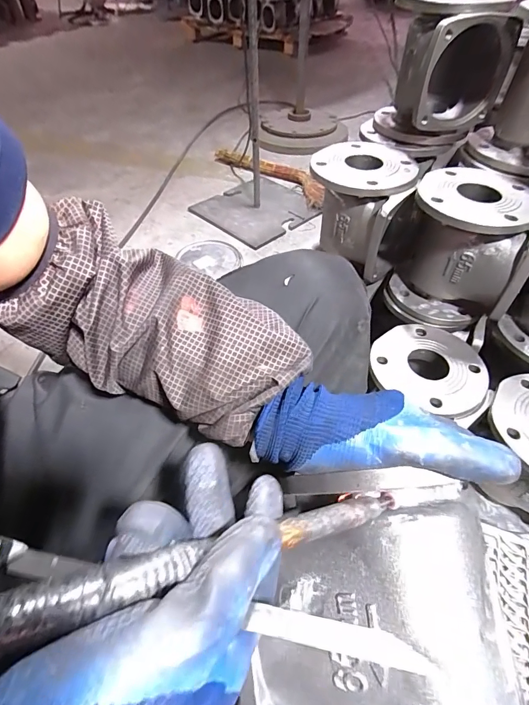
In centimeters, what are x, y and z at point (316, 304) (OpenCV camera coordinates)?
(4.1, -3.8, 29.9)

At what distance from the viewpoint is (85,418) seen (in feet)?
1.000

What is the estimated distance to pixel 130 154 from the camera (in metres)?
1.630

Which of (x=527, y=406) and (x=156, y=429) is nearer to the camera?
(x=156, y=429)

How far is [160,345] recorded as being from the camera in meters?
0.254

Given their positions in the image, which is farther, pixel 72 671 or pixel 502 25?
pixel 502 25

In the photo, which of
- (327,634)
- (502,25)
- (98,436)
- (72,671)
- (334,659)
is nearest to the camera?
(72,671)

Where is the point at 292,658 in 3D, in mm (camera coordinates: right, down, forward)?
(19, 211, 267)

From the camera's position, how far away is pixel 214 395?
248mm

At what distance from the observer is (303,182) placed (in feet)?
4.483

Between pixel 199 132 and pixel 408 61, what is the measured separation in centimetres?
149.2

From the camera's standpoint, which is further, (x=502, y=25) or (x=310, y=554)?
(x=502, y=25)

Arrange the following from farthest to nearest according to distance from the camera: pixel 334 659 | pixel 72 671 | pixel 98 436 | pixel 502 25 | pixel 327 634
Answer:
pixel 502 25
pixel 98 436
pixel 334 659
pixel 327 634
pixel 72 671

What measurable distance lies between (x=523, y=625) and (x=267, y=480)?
1.186 feet

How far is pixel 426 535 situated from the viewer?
252 mm

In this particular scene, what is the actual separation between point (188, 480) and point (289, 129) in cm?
172.6

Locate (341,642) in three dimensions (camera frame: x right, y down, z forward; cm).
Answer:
(3.3, 12.4, 16.6)

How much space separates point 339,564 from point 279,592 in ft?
0.169

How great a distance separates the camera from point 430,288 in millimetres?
655

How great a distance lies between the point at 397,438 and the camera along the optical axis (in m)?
0.230

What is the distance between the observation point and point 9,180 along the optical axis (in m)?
0.199

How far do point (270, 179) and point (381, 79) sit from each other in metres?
1.441

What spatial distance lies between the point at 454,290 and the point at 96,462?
22.79 inches
